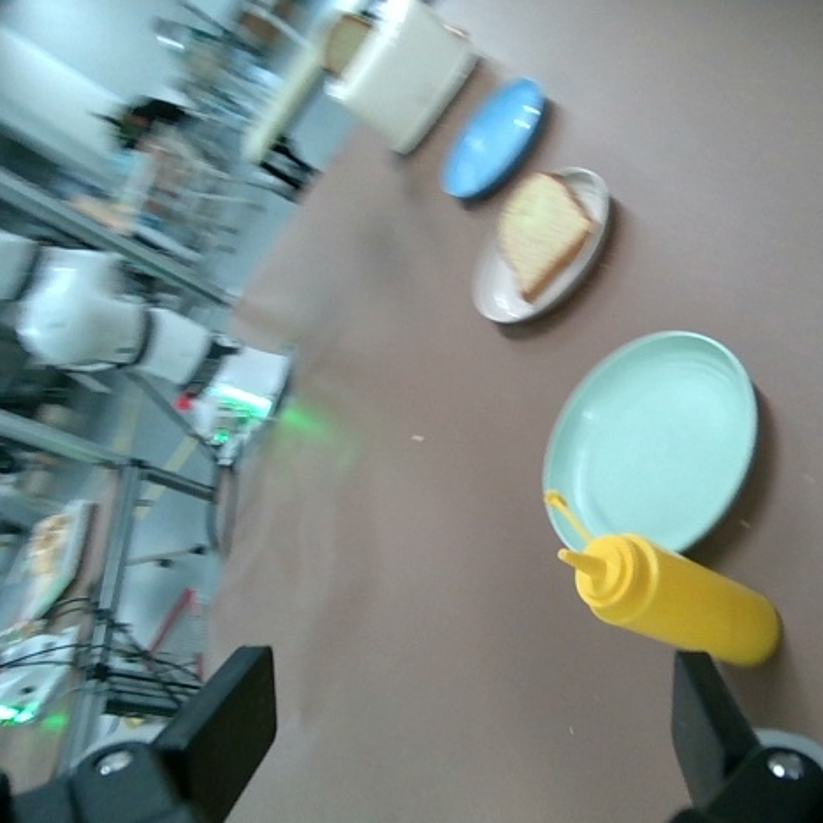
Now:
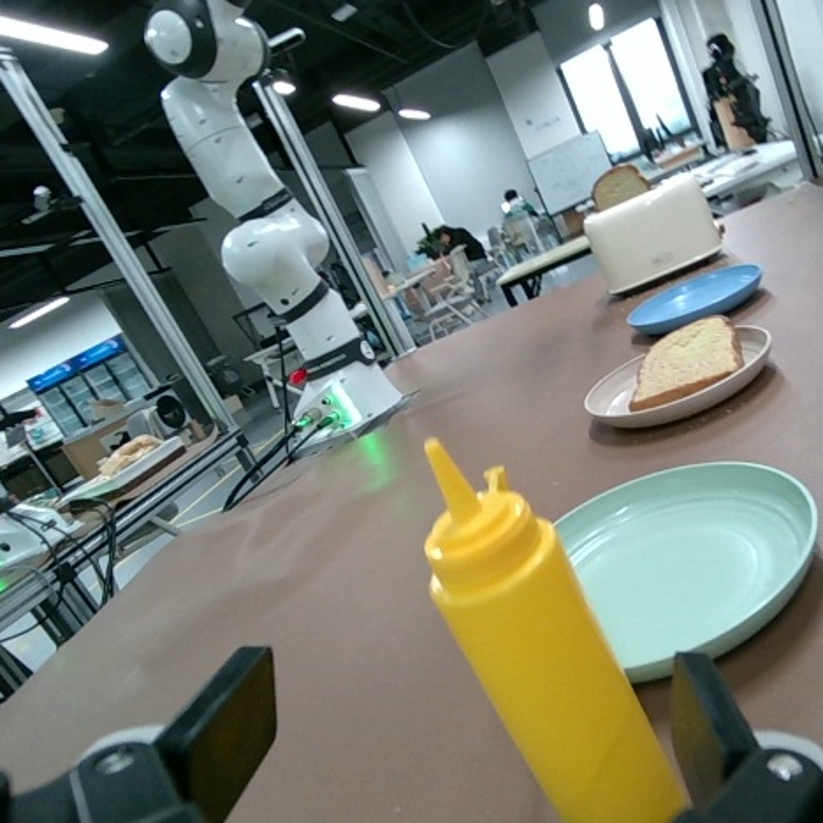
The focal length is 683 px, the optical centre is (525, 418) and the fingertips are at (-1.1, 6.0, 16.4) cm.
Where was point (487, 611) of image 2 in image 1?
[648, 614]
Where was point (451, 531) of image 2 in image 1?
[599, 588]
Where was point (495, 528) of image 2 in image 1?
[625, 573]
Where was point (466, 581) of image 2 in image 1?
[631, 608]
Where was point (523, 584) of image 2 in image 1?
[658, 589]
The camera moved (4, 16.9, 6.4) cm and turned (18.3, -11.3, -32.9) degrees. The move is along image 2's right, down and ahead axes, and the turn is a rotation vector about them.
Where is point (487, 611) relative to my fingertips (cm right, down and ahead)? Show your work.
Same point in image 1: (648, 614)
Lens distortion: small
Without the rotation = (648, 614) rotated by (-18.3, 11.3, 32.9) degrees = (593, 977)
Shift in y = 977 - 611 = 366 px
Pixels from centre = 977 - 418 = 559 px
Depth = (focal length * move down - pixels from centre * move ahead) / shift = (683 * 16.9 - 559 * 6.4) / 366 = (11542.7 - 3577.6) / 366 = 7965.1 / 366 = 21.8 cm
Right of the camera = (x - centre x) * depth / focal length = (487 - 525) * 21.8 / 683 = -1.2 cm
Down from the camera = (y - centre y) * depth / focal length = (611 - 418) * 21.8 / 683 = 6.2 cm
Offset = (right, down, depth) - fingertips = (-1.2, 6.2, 21.8) - (-1.1, 6.0, 16.4) = (-0.1, 0.2, 5.4) cm
Would closing now pinch that exact spot? no
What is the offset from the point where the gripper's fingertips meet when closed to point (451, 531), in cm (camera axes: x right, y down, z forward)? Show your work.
Same point in image 1: (599, 588)
Lens distortion: small
Without the rotation = (599, 588) rotated by (-18.3, 11.3, 32.9) degrees = (560, 905)
Shift in y = 905 - 531 = 374 px
Pixels from centre = 905 - 418 = 487 px
Depth = (focal length * move down - pixels from centre * move ahead) / shift = (683 * 16.9 - 487 * 6.4) / 374 = (11542.7 - 3116.8) / 374 = 8425.9 / 374 = 22.5 cm
Right of the camera = (x - centre x) * depth / focal length = (451 - 525) * 22.5 / 683 = -2.4 cm
Down from the camera = (y - centre y) * depth / focal length = (531 - 418) * 22.5 / 683 = 3.7 cm
Offset = (right, down, depth) - fingertips = (-2.4, 3.7, 22.5) - (-1.1, 6.0, 16.4) = (-1.3, -2.3, 6.1) cm
Would closing now pinch that exact spot? no
